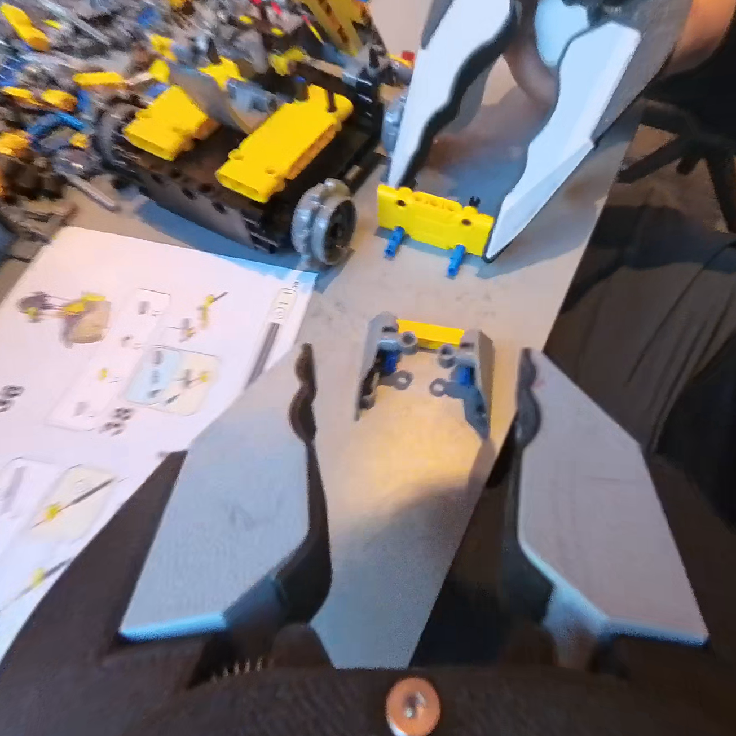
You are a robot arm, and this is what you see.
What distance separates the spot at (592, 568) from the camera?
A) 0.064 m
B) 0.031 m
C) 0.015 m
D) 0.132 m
A)
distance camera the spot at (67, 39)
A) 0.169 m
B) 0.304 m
B)
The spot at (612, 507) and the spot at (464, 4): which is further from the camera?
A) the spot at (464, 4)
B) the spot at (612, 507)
A)
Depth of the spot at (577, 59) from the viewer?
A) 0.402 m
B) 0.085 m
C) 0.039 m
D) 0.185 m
D)
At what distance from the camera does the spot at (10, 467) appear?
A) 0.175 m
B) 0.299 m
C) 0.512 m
A)
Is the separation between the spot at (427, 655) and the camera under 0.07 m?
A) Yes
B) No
B)
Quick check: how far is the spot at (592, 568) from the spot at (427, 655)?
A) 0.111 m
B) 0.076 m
A)
